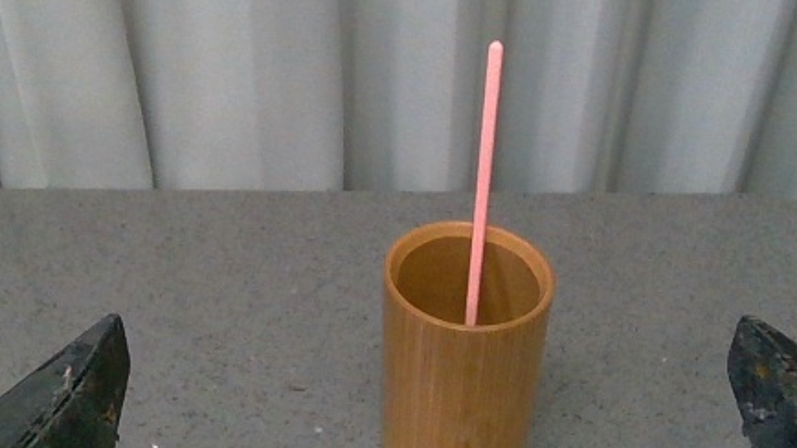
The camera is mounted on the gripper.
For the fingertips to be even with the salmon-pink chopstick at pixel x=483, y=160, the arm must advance 0.26 m.
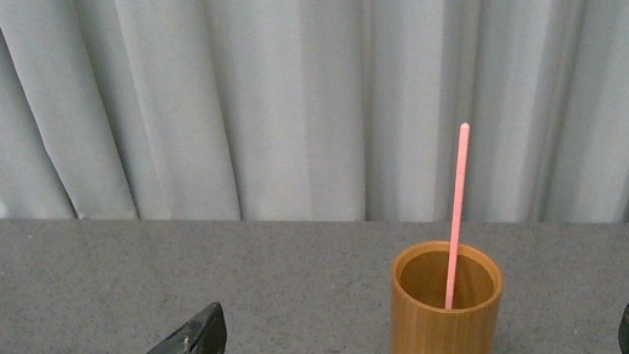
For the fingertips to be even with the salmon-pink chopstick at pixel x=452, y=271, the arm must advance 0.23 m.
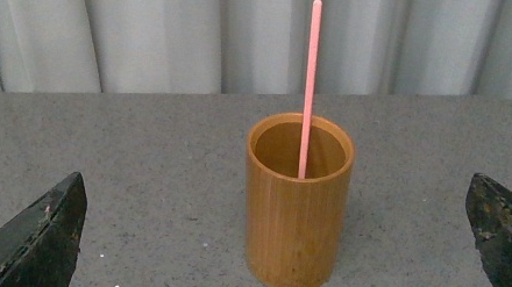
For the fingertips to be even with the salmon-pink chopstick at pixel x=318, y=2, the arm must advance 0.28 m.
